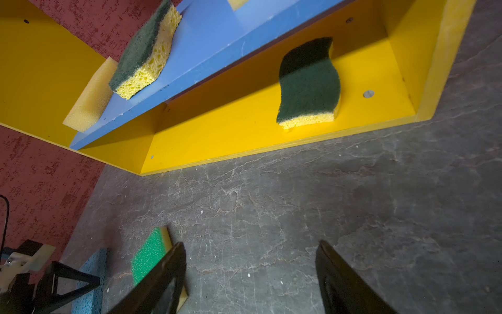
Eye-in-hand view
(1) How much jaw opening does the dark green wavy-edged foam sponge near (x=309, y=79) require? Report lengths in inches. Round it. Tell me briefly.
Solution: About 3in, judging by the image.
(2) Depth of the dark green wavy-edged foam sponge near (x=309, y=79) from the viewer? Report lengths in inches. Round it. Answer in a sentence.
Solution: The camera is 8in from the dark green wavy-edged foam sponge near (x=309, y=79).
